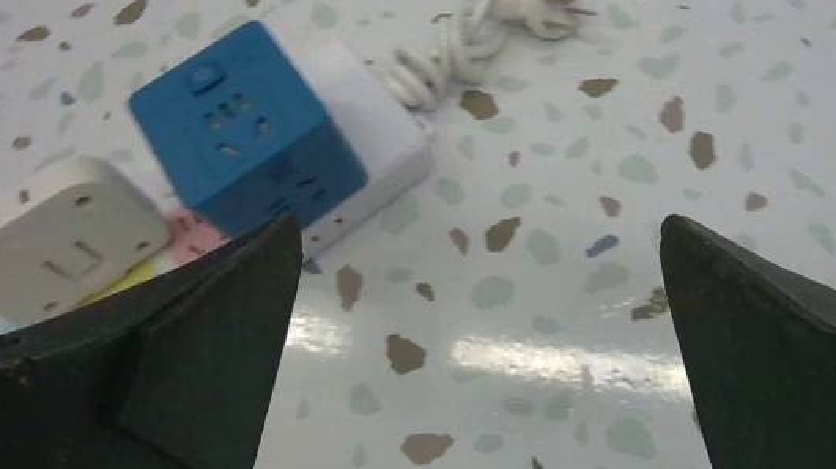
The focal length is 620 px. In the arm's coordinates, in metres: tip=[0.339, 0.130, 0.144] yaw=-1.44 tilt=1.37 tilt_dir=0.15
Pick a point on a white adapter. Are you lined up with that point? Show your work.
White adapter: at (57, 238)
Spot straight below the gripper: (508, 343)
Error right in the picture ≈ -0.163 m
Error up in the picture ≈ 0.025 m
Picture right, in the arm's axes = (cos(yaw), sin(yaw)) = (cos(-1.44), sin(-1.44)) = (0.130, -0.991)
Picture up, in the arm's axes = (-sin(yaw), cos(yaw)) = (0.991, 0.130)
Move = error right * picture right + error up * picture up = -0.163 * (0.130, -0.991) + 0.025 * (0.991, 0.130) = (0.004, 0.165) m
Target = tip + move = (0.339, 0.130) + (0.004, 0.165) = (0.343, 0.295) m
Length of the move = sqrt(0.004^2 + 0.165^2) = 0.165 m
Lined up (within 0.02 m)? 0.165 >= 0.02, so no
